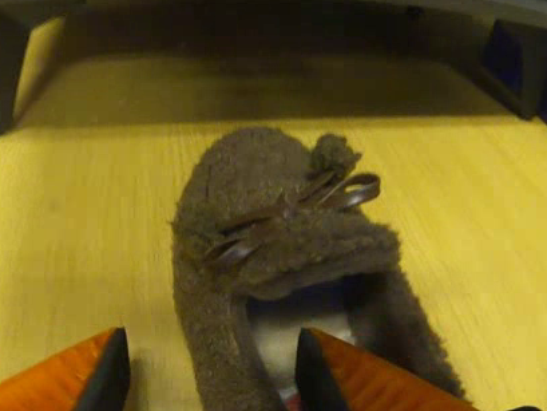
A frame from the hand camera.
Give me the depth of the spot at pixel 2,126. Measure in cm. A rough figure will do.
25
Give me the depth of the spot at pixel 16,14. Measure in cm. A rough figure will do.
20
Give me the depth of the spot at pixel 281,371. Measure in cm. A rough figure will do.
17
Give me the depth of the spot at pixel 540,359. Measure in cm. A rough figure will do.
20
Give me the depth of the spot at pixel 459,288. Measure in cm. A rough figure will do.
23
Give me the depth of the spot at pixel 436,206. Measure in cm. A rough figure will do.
27
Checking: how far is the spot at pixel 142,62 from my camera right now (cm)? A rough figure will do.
35
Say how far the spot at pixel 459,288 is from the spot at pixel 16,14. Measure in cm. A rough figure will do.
32
